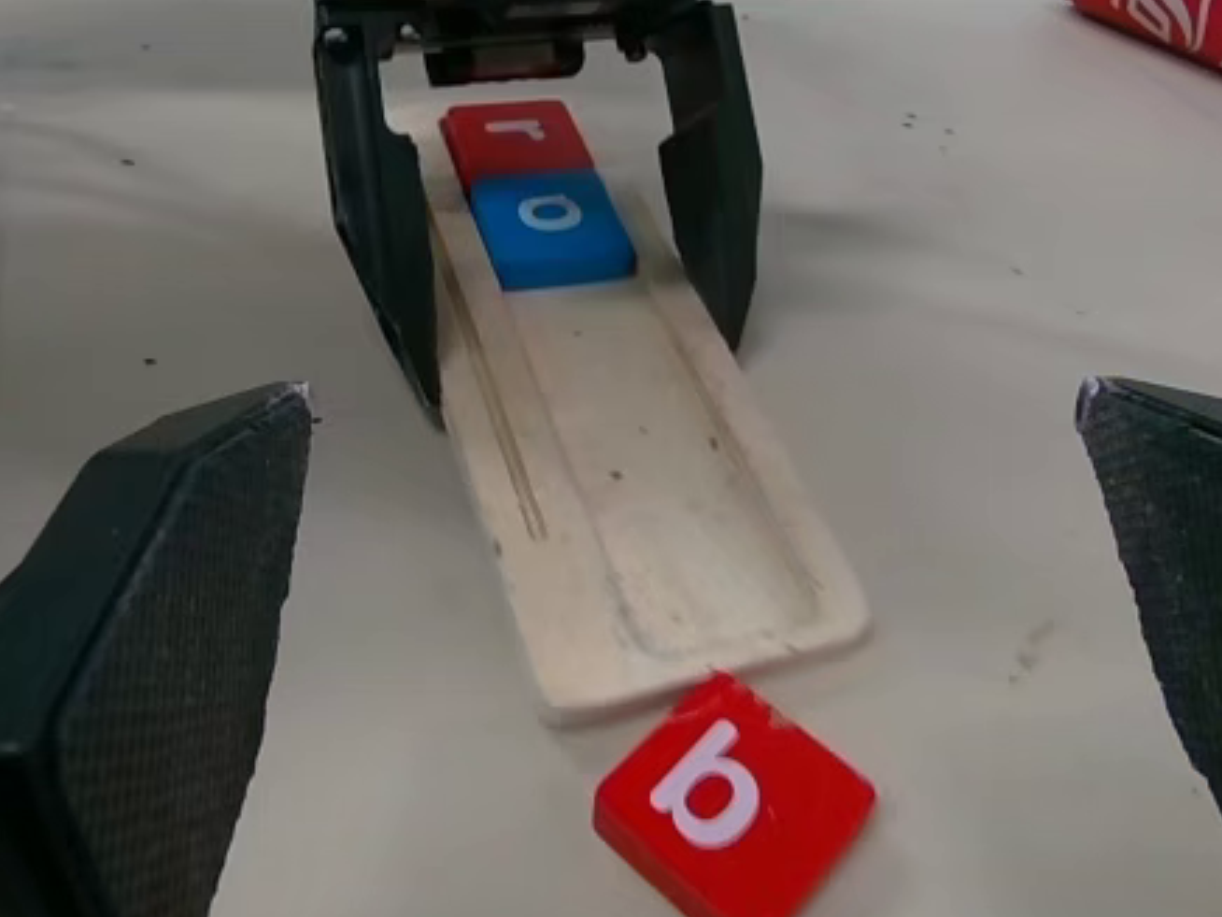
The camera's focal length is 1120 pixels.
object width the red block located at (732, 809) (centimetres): 3.0
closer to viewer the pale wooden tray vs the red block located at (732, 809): red block
